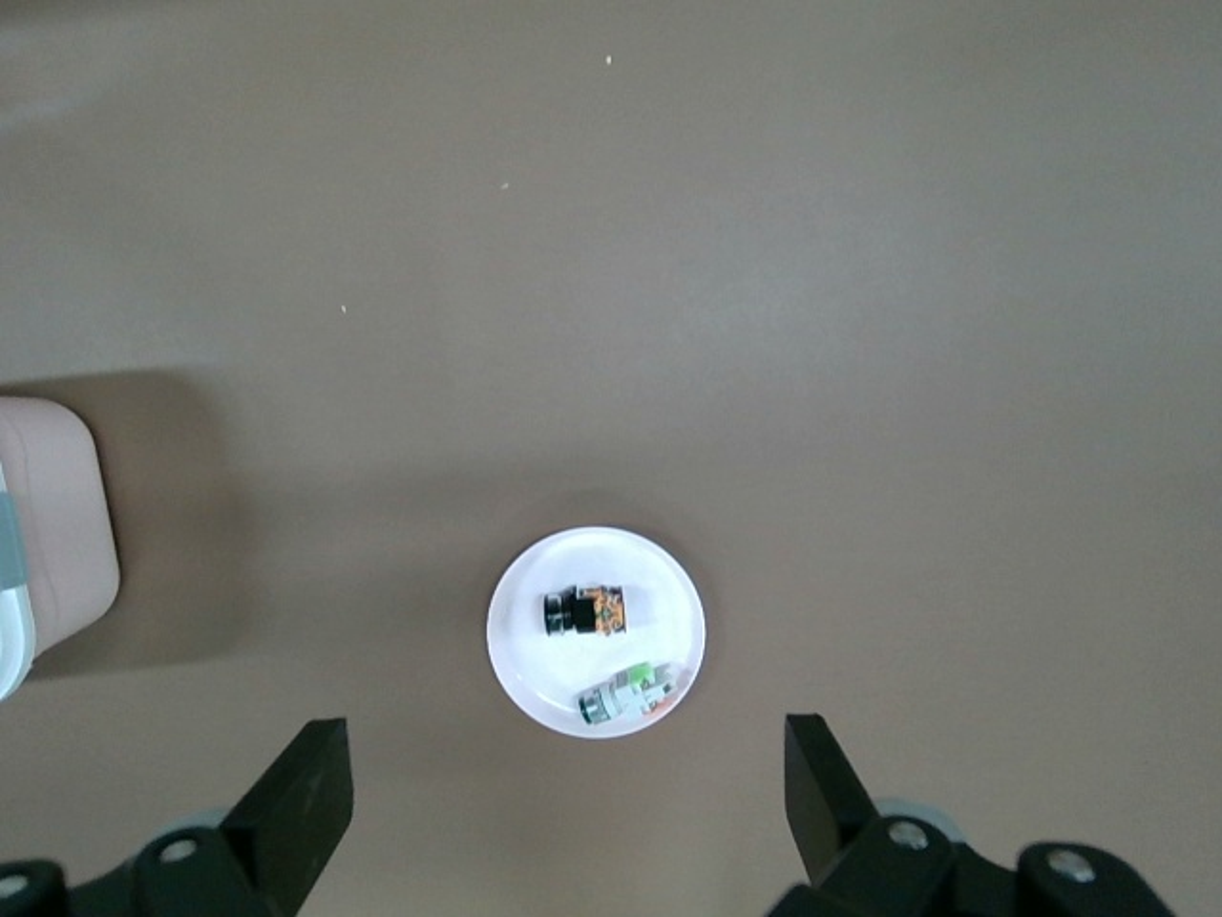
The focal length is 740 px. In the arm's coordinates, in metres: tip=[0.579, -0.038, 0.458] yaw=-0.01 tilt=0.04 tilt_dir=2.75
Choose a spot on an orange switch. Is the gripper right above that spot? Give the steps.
Orange switch: pixel (587, 610)
Going straight down, the gripper lands at: (619, 476)
Offset right in the picture ≈ -0.027 m
Offset up in the picture ≈ -0.106 m
Picture right, in the arm's axes = (cos(yaw), sin(yaw)) = (cos(-0.01), sin(-0.01)) = (1.000, -0.010)
Picture up, in the arm's axes = (-sin(yaw), cos(yaw)) = (0.010, 1.000)
Move = offset right × picture right + offset up × picture up = -0.027 × (1.000, -0.010) + (-0.106) × (0.010, 1.000) = (-0.028, -0.106) m
Target = tip + move = (0.579, -0.038) + (-0.028, -0.106) = (0.551, -0.144) m
Distance to move = √((-0.028)² + (-0.106)²) = 0.110 m
Lined up (within 0.02 m)? 0.110 ≥ 0.02, so no
